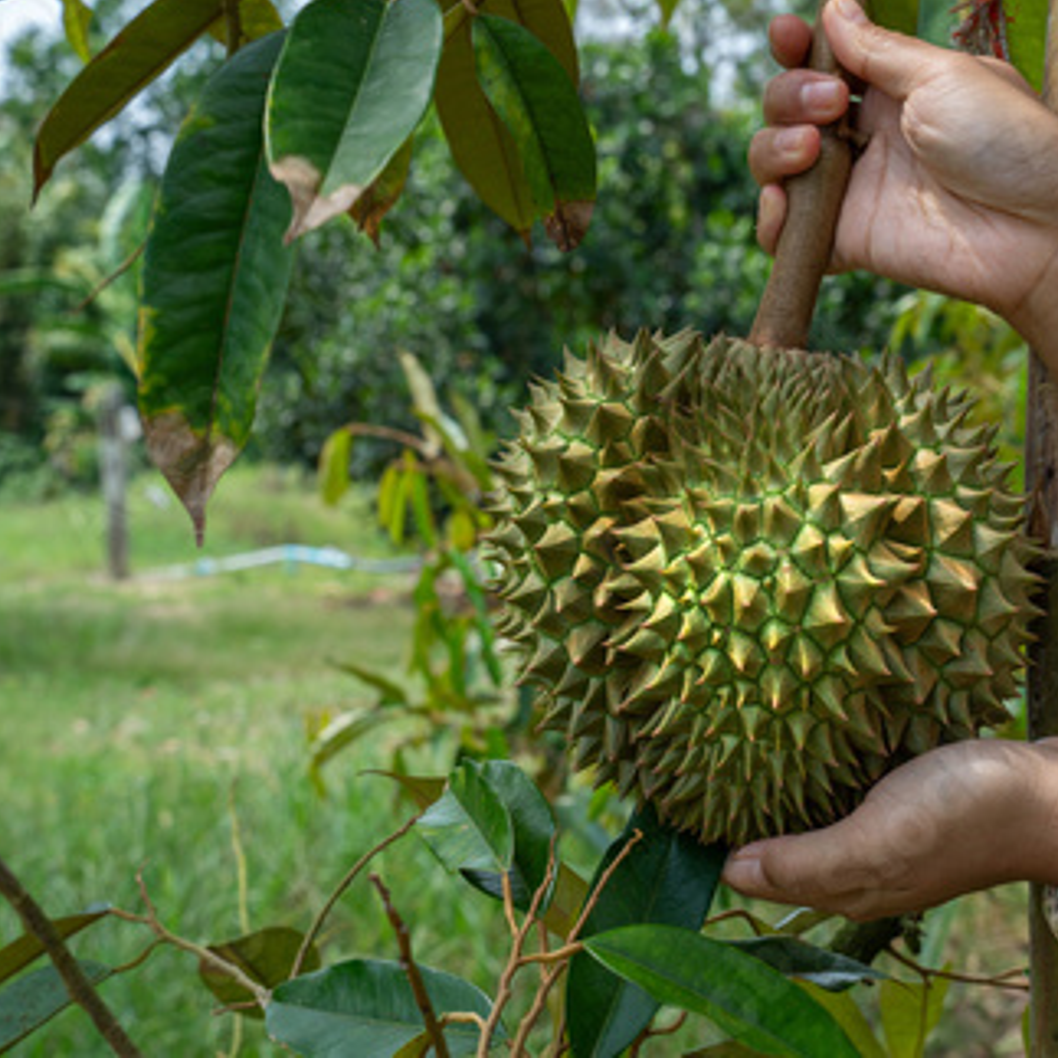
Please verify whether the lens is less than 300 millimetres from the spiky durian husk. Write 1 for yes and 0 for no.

0

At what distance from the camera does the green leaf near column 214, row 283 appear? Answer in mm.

494 millimetres

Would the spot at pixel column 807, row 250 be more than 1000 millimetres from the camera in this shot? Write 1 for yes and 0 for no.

0

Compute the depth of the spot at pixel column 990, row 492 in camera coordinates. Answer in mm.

589 millimetres

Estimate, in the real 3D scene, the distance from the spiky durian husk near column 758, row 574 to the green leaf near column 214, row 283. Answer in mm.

204 millimetres

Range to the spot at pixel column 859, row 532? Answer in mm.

579 millimetres

